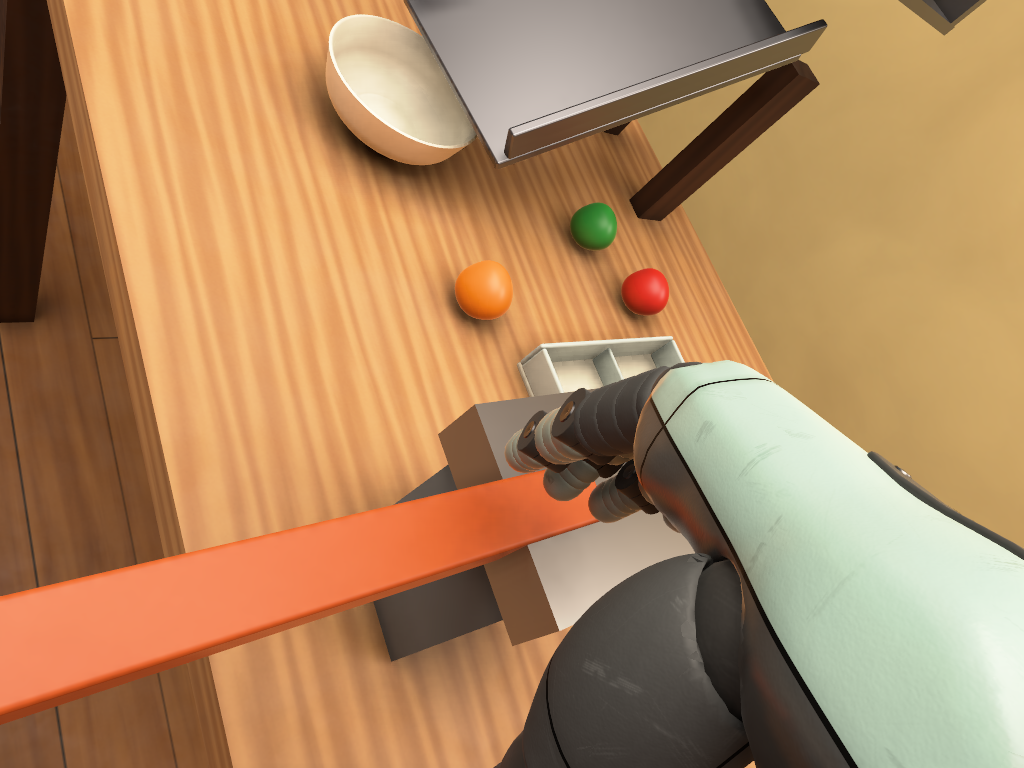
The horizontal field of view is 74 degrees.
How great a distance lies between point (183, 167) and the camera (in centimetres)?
42.3

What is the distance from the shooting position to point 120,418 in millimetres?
1161

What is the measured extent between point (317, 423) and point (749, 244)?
1.30m

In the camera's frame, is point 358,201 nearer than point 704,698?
No

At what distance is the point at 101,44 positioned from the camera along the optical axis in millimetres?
430

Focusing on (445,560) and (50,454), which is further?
(50,454)

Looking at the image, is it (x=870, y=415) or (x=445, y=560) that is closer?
(x=445, y=560)

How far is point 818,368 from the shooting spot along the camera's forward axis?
1395 mm

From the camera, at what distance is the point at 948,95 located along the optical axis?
3.889ft

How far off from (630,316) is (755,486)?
0.54 m

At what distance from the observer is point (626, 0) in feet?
1.77

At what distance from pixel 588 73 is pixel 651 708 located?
1.662ft

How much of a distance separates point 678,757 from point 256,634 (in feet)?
0.45

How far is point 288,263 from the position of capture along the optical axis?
0.44 meters

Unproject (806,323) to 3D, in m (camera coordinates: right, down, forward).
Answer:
(0.608, -0.125, 1.406)

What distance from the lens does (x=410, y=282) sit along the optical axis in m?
0.49

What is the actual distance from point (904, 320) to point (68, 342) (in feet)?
4.91

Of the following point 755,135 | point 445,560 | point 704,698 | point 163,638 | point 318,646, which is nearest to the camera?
point 704,698

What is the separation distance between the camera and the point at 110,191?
0.39m

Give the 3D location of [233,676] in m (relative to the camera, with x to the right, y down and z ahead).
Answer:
(-0.128, 0.134, 0.312)

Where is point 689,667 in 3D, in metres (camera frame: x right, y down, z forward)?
(0.023, 0.037, 0.090)

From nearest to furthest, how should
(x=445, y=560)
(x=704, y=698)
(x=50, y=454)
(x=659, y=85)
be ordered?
1. (x=704, y=698)
2. (x=445, y=560)
3. (x=659, y=85)
4. (x=50, y=454)

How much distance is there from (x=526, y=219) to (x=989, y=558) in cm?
55.7
